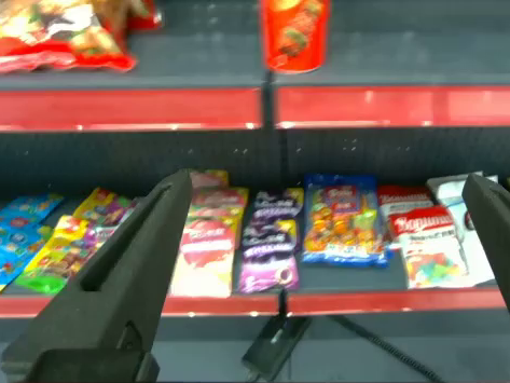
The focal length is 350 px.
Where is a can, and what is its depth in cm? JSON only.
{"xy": [293, 17], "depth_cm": 33.9}
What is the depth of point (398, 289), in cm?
65.4
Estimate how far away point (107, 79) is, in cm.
36.9
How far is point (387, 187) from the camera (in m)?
0.840
